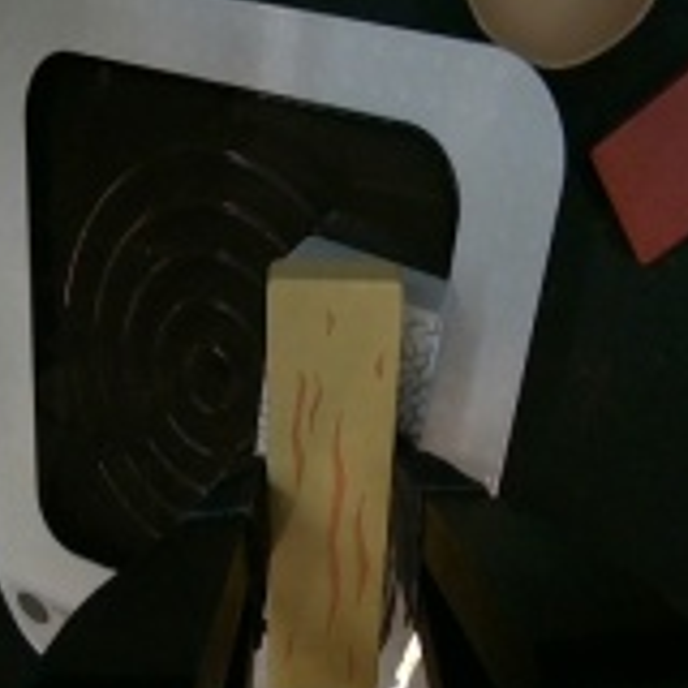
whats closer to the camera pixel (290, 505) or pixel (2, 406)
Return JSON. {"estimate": "pixel (290, 505)"}
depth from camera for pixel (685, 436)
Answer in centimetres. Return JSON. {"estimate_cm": 17.8}
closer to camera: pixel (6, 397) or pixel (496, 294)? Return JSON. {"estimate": "pixel (496, 294)"}
